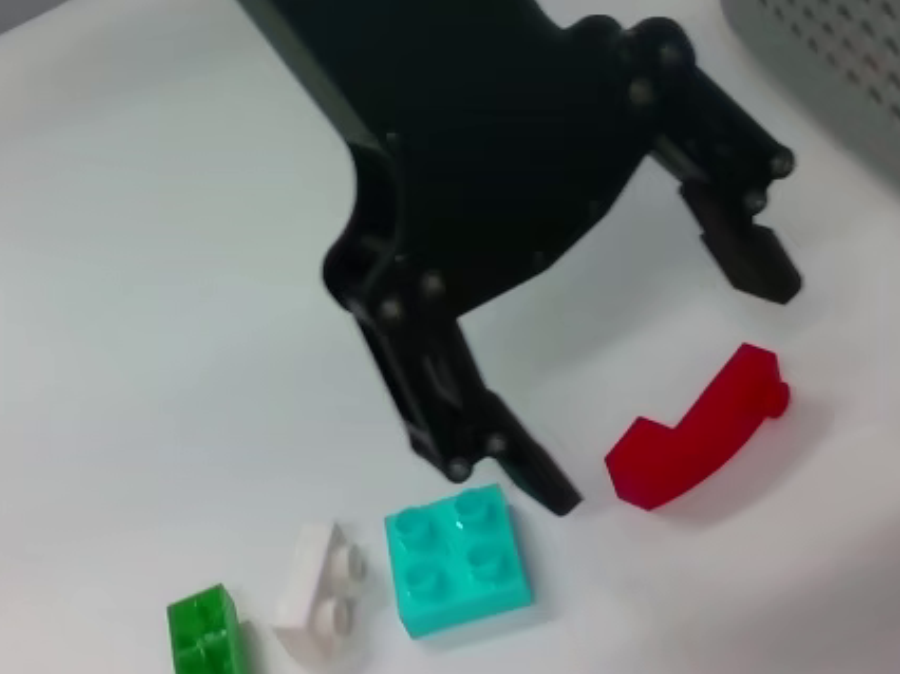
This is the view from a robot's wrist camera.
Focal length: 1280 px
<question>If the photo were cut along a vertical line running between the blue block seen at x=451, y=548 and the white block seen at x=315, y=615, which piece would hold the white block seen at x=315, y=615, the right or left one?</question>
<answer>left</answer>
<question>After a quarter turn counterclockwise, is the white block seen at x=315, y=615 below or above the blue block seen at x=451, y=548?</question>
<answer>below</answer>
<question>If this photo were rotated 180 degrees, which would then sit nearer the top edge, the red curved block seen at x=658, y=461 or the white block seen at x=315, y=615?</question>
<answer>the white block</answer>
